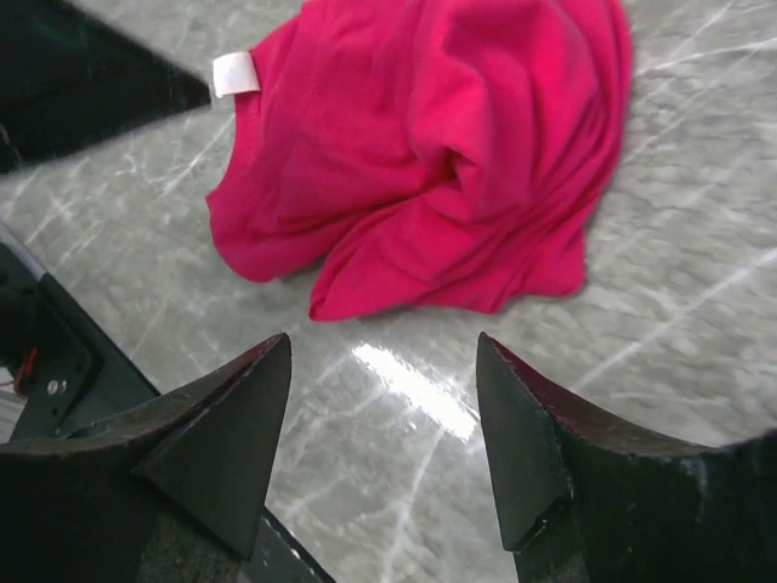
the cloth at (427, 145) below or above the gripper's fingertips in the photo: Above.
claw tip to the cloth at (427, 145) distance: 8.5 cm.
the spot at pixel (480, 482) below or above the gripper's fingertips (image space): Below.
